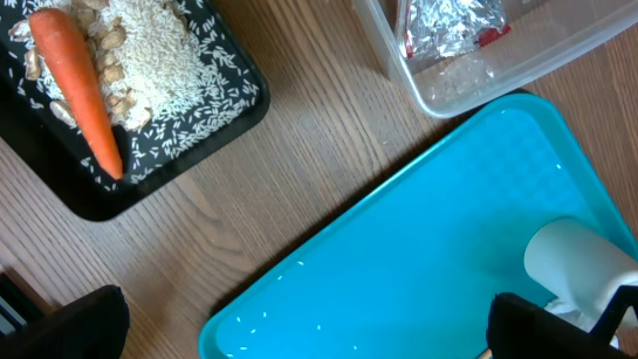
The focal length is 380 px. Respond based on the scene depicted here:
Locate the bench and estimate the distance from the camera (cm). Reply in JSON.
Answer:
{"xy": [320, 137], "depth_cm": 33.7}

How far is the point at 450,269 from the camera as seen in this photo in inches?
15.41

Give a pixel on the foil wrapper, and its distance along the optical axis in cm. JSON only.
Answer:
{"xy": [455, 8], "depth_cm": 28.4}

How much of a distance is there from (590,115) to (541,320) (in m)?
0.36

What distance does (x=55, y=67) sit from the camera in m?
0.26

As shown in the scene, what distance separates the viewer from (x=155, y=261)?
1.185 ft

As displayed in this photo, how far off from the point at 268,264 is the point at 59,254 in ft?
0.65

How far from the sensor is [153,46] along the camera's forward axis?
290mm

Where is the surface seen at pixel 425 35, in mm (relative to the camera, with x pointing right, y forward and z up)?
(82, 292, 111)

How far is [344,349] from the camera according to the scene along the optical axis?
41.1 cm

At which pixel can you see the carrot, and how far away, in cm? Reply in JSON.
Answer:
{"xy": [73, 84], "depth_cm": 27.0}

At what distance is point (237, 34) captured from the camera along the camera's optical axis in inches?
11.93

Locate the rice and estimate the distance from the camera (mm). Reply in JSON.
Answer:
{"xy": [156, 42], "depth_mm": 290}

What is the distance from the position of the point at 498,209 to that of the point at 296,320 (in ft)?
0.76

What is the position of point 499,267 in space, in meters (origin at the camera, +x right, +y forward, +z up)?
(0.185, 0.396, -0.090)

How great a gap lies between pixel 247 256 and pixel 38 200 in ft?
0.64

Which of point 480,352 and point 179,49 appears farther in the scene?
point 480,352

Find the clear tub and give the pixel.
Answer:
[589, 42]

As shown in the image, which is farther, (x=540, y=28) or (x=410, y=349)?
(x=410, y=349)

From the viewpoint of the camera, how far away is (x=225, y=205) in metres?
0.35

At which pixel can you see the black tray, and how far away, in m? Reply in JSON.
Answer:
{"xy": [226, 114], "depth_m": 0.319}

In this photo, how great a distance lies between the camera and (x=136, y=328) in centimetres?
38.4

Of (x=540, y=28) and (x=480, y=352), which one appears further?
(x=480, y=352)
